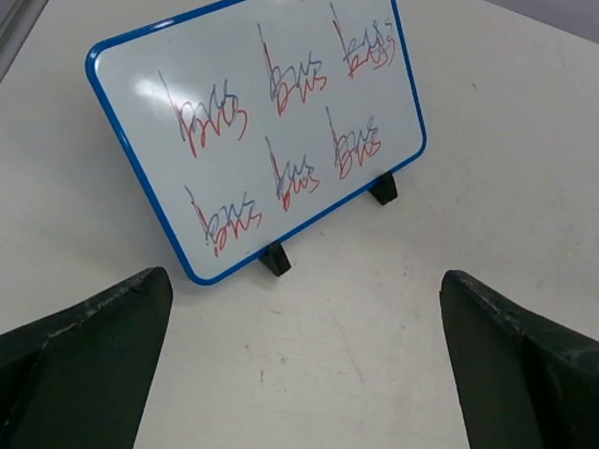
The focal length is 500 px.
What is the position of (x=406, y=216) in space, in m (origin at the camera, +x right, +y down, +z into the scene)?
(0.118, -0.009, 0.538)

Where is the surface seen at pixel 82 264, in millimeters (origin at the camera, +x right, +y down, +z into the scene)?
(-191, 35, 443)

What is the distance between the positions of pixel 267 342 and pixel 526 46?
56.1cm

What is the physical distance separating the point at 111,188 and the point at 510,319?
17.34 inches

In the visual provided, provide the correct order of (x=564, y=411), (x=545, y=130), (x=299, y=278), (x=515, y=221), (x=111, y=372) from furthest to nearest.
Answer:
(x=545, y=130) > (x=515, y=221) > (x=299, y=278) > (x=111, y=372) > (x=564, y=411)

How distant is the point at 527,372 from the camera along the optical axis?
8.4 cm

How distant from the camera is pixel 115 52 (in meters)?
0.360

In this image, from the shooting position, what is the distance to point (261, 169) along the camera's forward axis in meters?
0.443

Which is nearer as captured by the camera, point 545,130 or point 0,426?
point 0,426

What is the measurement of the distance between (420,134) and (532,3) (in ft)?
1.157

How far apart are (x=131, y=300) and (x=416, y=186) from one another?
472 mm

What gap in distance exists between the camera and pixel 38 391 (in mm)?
84

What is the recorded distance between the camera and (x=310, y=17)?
438 millimetres

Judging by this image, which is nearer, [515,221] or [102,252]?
[102,252]

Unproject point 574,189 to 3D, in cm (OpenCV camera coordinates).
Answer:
(34.9, -4.4, 61.0)

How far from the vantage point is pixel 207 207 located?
1.384 ft

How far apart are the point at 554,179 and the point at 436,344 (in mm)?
283

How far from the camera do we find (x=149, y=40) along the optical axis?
37.1cm

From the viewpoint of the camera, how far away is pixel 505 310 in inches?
4.07

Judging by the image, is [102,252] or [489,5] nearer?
[102,252]

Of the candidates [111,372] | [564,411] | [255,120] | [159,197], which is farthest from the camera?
[255,120]

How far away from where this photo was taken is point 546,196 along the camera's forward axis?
0.595 metres

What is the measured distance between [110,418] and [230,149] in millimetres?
331
